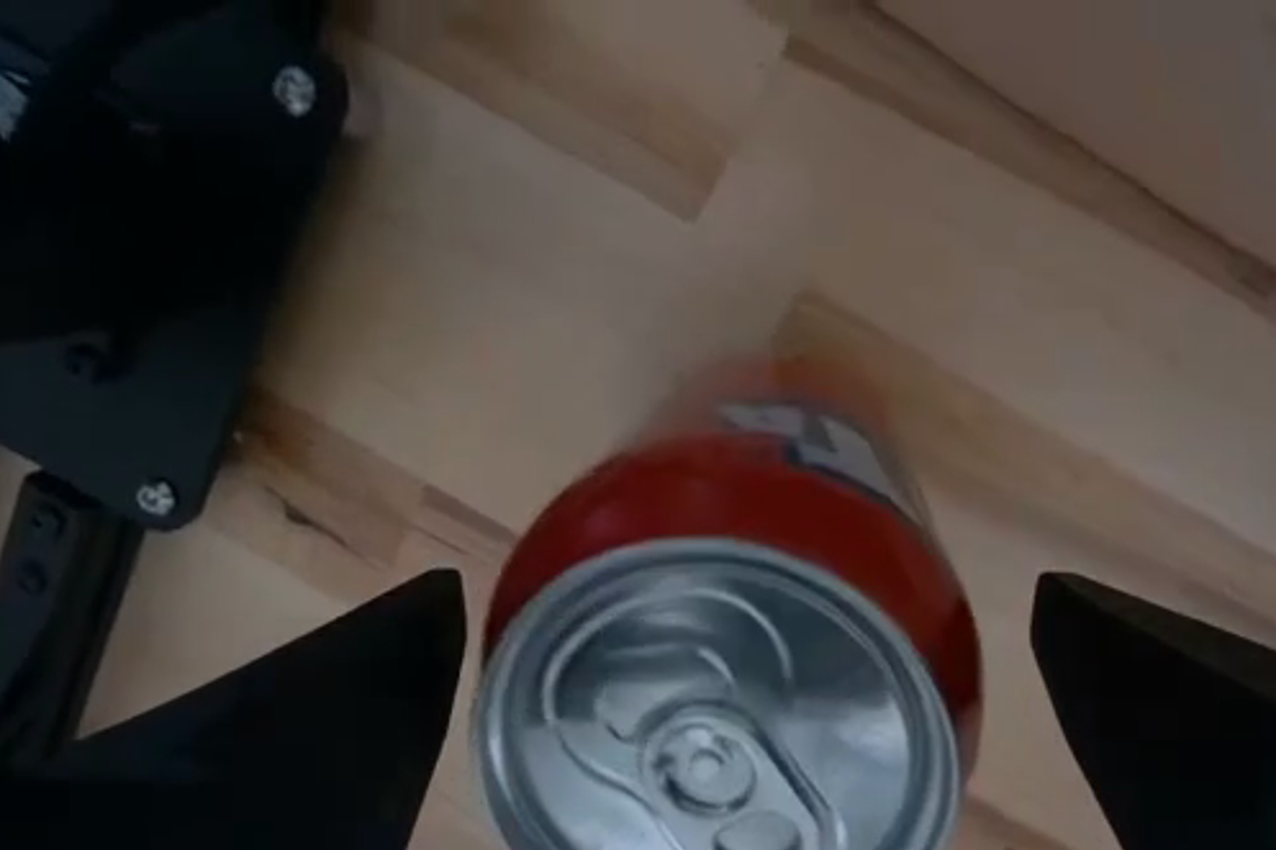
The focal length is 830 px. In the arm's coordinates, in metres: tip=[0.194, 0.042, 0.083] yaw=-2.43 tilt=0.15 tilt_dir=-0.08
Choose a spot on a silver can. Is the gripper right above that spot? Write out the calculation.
Silver can: at (717, 748)
Spot straight below the gripper: (767, 615)
Offset right in the picture: about -0.006 m
Offset up in the picture: about -0.010 m
Picture right, in the arm's axes = (cos(yaw), sin(yaw)) = (cos(-2.43), sin(-2.43)) = (-0.757, -0.653)
Picture up, in the arm's axes = (-sin(yaw), cos(yaw)) = (0.653, -0.757)
Move = offset right * picture right + offset up * picture up = -0.006 * (-0.757, -0.653) + (-0.010) * (0.653, -0.757) = (-0.002, 0.011) m
Target = tip + move = (0.194, 0.042) + (-0.002, 0.011) = (0.192, 0.053) m
Length of the move = sqrt((-0.002)^2 + 0.011^2) = 0.011 m
Lined up (within 0.02 m)? 0.011 < 0.02, so yes
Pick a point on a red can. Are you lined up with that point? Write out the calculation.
Red can: at (740, 530)
Spot straight below the gripper: (767, 615)
Offset right in the picture: about -0.003 m
Offset up in the picture: about 0.016 m
Picture right, in the arm's axes = (cos(yaw), sin(yaw)) = (cos(-2.43), sin(-2.43)) = (-0.757, -0.653)
Picture up, in the arm's axes = (-sin(yaw), cos(yaw)) = (0.653, -0.757)
Move = offset right * picture right + offset up * picture up = -0.003 * (-0.757, -0.653) + 0.016 * (0.653, -0.757) = (0.013, -0.010) m
Target = tip + move = (0.194, 0.042) + (0.013, -0.010) = (0.207, 0.032) m
Length of the move = sqrt(0.013^2 + (-0.010)^2) = 0.016 m
Lined up (within 0.02 m)? 0.016 < 0.02, so yes
